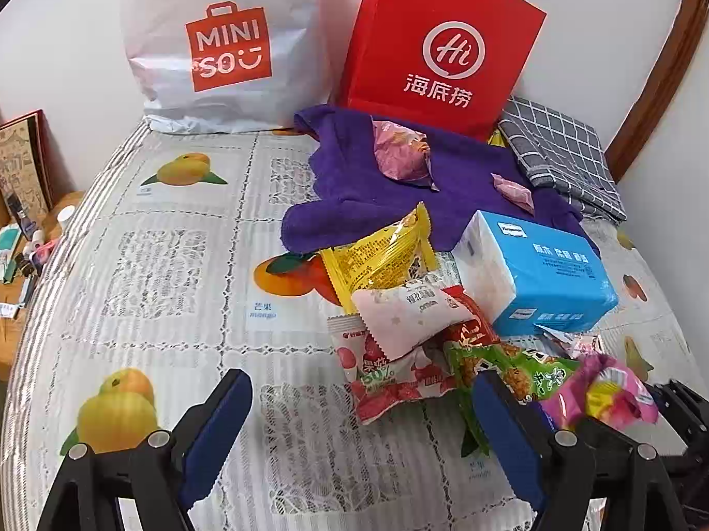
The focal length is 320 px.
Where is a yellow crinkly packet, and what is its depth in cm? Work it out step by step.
Position in the image: (398, 254)
Edge pixels: (333, 284), (428, 237)
Apparent size = sqrt((428 - 333)**2 + (284 - 237)**2) = 106 px
Real size ~ 7.6 cm
Depth = focal length * real size / apparent size = 320 * 7.6 / 106 = 22.9 cm
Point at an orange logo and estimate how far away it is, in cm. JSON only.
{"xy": [229, 44], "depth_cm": 24.2}
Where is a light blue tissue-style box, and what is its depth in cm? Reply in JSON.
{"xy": [525, 272], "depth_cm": 21.0}
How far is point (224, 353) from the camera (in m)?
0.178
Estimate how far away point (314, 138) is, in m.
0.364
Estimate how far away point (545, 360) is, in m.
0.173
